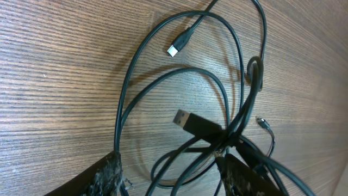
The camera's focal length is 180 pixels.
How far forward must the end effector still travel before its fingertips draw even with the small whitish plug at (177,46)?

About 8.1cm, forward only.

